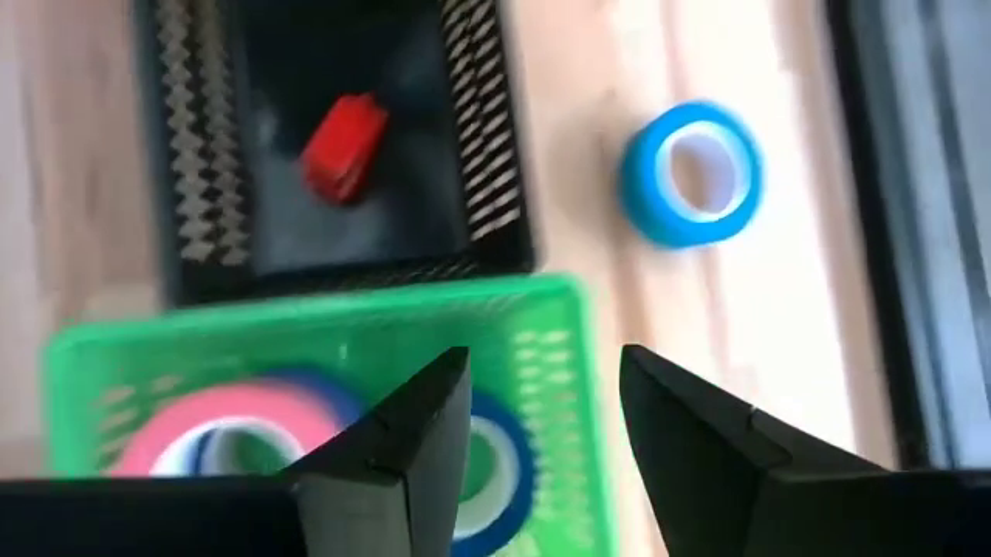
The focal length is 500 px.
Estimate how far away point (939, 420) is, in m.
0.24
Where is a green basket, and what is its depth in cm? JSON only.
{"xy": [126, 365], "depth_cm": 14.9}
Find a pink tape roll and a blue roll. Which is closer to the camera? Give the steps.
Pink tape roll: at (276, 412), depth ≈ 14.4 cm
Blue roll: at (697, 126), depth ≈ 21.6 cm
Comparison: 14.4 < 21.6
Closer to the camera: pink tape roll
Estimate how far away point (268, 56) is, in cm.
19.9
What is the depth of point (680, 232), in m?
0.21
